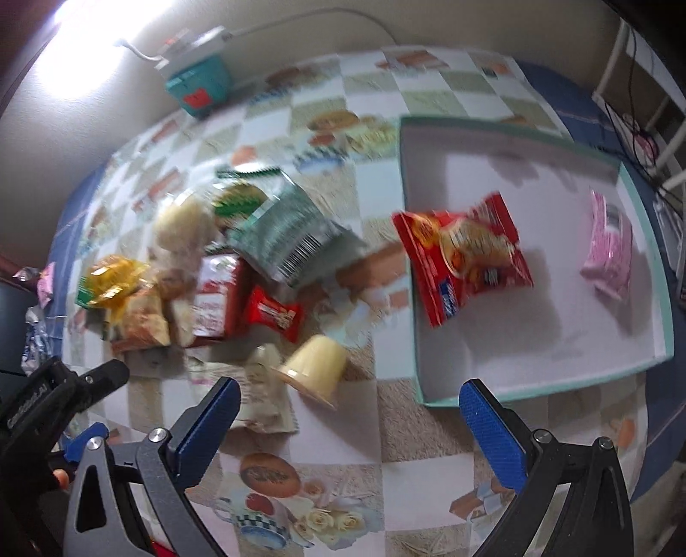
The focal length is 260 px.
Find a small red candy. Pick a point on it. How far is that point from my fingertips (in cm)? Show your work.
Where the fingertips would meet: pixel (350, 374), depth ≈ 12.9 cm
Small red candy: pixel (272, 315), depth ≈ 17.9 cm
Forward = object depth − fingertip depth = 17.9 − 12.9 = 5.0 cm
Right of the fingertips ≈ -5.3 cm
Down from the fingertips ≈ -2.7 cm
Total distance = √(forward² + right² + down²) = √(5.0² + (-5.3)² + (-2.7)²) = 7.8 cm
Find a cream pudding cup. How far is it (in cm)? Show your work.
Location: (315, 369)
Opposite edges: (300, 394), (326, 336)
Size in pixels = √((326 − 300)² + (394 − 336)²) = 64 px
Real size ≈ 4.0 cm
Depth = focal length × real size / size in pixels = 260 × 4.0 / 64 = 16.2 cm
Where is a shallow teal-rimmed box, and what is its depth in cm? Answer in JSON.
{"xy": [433, 386], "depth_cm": 16.6}
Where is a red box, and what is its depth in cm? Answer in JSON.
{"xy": [217, 296], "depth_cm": 17.9}
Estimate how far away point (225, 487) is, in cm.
16.8
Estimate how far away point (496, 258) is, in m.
0.140
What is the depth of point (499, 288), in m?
0.157
